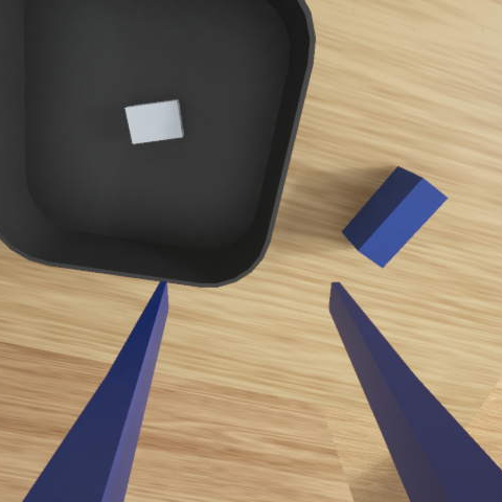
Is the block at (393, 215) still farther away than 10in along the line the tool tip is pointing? no
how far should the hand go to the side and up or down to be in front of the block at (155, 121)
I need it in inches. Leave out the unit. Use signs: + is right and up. (-2.5, 2.1)
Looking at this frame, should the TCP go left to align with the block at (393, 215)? no
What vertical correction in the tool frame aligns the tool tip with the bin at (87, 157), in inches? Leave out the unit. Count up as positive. 0.9
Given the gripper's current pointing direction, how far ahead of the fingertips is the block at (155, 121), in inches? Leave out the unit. 6.9
